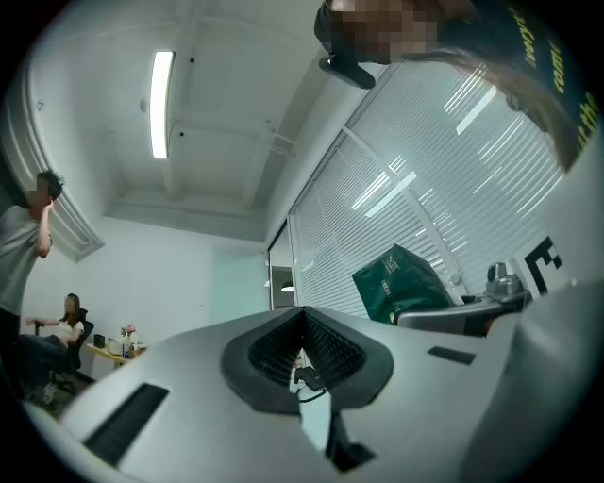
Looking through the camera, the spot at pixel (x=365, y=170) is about 0.76 m away.
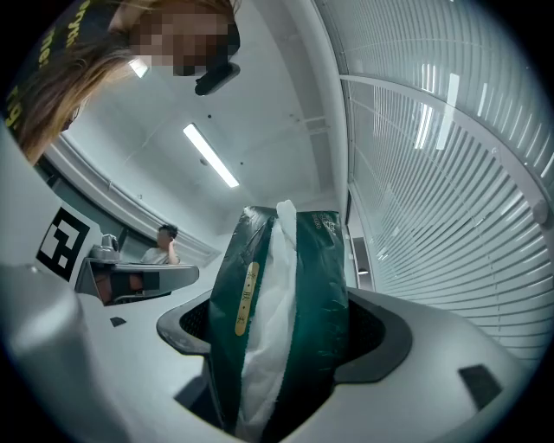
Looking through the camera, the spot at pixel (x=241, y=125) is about 1.79 m away.
